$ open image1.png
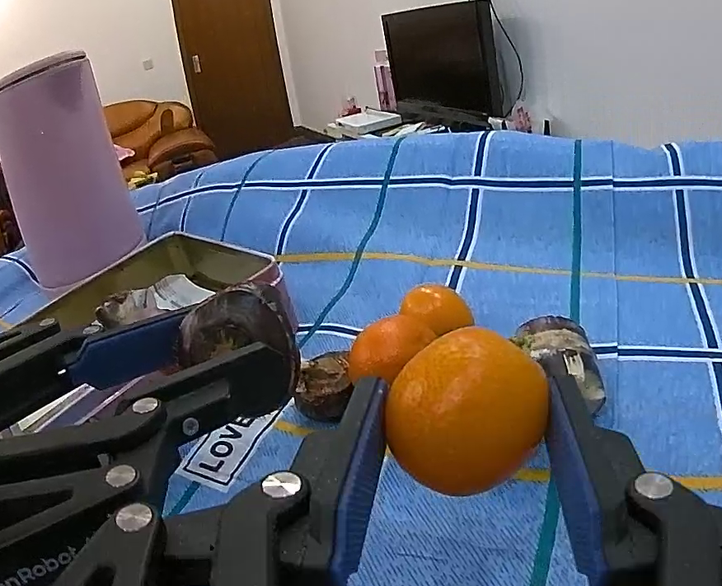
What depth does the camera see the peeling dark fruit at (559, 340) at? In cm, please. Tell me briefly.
Roughly 20.1 cm from the viewpoint.
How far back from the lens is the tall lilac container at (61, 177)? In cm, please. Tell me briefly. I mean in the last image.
Roughly 41.8 cm.
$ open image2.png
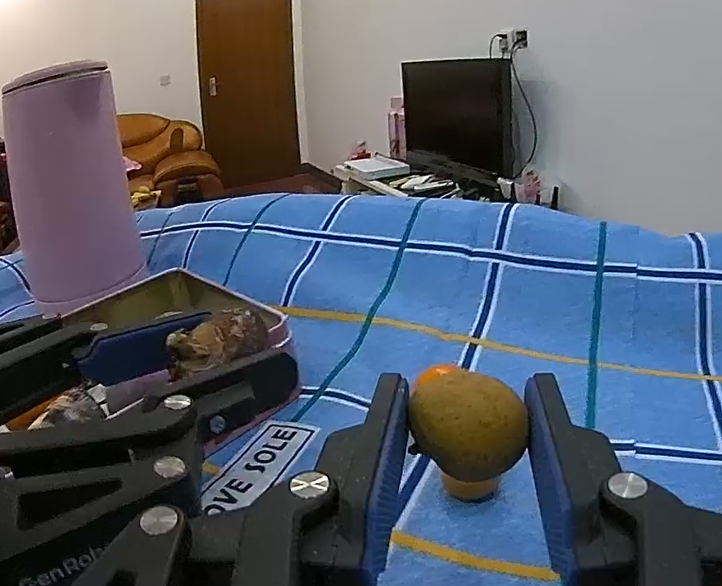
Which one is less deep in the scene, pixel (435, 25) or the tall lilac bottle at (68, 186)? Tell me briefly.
Pretty sure it's the tall lilac bottle at (68, 186).
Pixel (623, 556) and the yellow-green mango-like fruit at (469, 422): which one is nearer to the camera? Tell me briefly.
Going with pixel (623, 556).
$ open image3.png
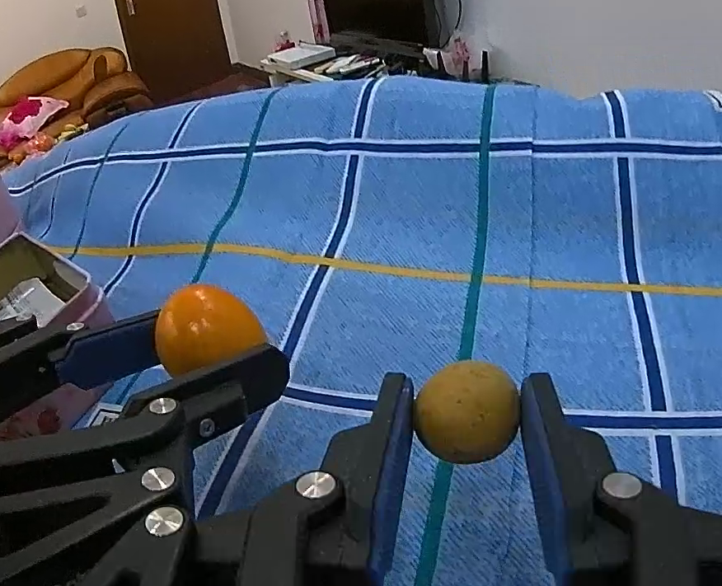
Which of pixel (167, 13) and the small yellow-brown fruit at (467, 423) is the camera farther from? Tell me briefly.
Pixel (167, 13) is more distant.
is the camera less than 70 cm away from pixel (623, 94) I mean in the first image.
No.
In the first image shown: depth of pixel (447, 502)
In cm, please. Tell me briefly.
About 18.6 cm from the camera.
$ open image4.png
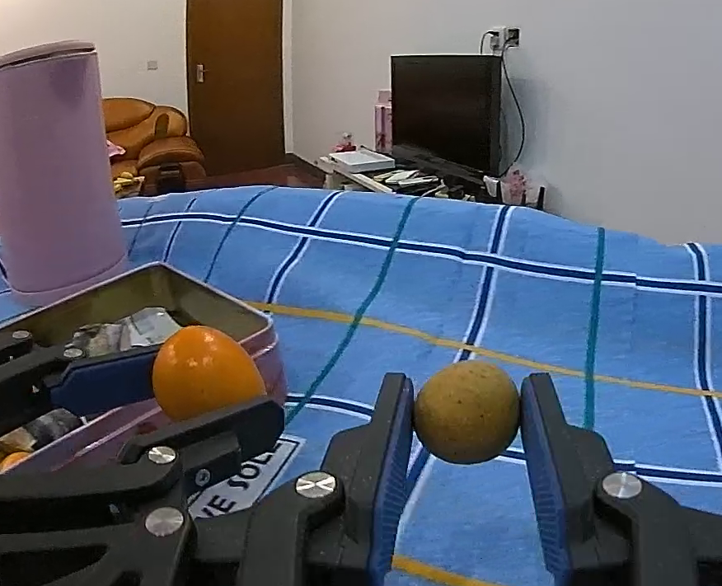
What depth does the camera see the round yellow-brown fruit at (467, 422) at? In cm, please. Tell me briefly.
The camera is 11.0 cm from the round yellow-brown fruit at (467, 422).
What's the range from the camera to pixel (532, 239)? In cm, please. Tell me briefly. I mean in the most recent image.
I'd estimate 35.1 cm.
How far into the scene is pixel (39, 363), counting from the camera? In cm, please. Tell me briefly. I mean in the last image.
Pixel (39, 363) sits about 14.2 cm away.
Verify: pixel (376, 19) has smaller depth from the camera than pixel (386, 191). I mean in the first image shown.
No.
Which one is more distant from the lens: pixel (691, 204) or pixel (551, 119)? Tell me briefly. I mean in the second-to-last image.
Pixel (551, 119) sits farther back.
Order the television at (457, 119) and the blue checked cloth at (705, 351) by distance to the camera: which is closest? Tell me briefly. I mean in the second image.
The blue checked cloth is nearer the lens.
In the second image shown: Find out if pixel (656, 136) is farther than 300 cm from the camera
No.
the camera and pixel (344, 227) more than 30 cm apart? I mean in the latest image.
Yes.
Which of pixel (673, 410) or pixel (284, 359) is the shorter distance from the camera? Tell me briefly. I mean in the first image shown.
Going with pixel (284, 359).
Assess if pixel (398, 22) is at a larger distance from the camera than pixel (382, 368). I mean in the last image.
Yes.
